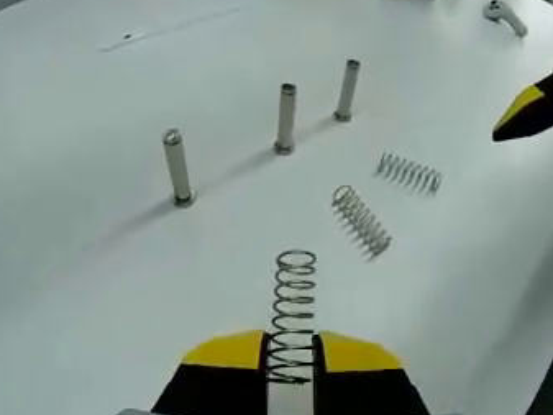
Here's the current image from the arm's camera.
Q1. What's the range from the camera to the surface at (x=260, y=97)? I need it in centimeters. Answer in JSON.
A1. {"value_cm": 32.8}

Q2. How far from the surface at (x=173, y=141) is the surface at (x=340, y=363)? I need it in centimeters. Answer in JSON.
A2. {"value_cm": 15.7}

Q3. Distance from camera: which is greater, the surface at (x=56, y=72) or the surface at (x=340, y=363)? Answer in JSON.
A3. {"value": "surface at (x=56, y=72)"}

Q4. which is deeper the surface at (x=169, y=373) or the surface at (x=53, y=100)
Answer in JSON.
A4. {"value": "surface at (x=53, y=100)"}

Q5. How far apart are the surface at (x=56, y=72) and the surface at (x=9, y=95) in real space, point to point? I need it in centimeters. Answer in JSON.
A5. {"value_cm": 7.3}

Q6. What's the z-distance of the surface at (x=9, y=95) from the camera? I need it in centimeters. Answer in JSON.
A6. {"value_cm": 33.1}

Q7. distance camera the surface at (x=173, y=141)
I need it in centimeters. Answer in JSON.
A7. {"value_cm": 19.7}

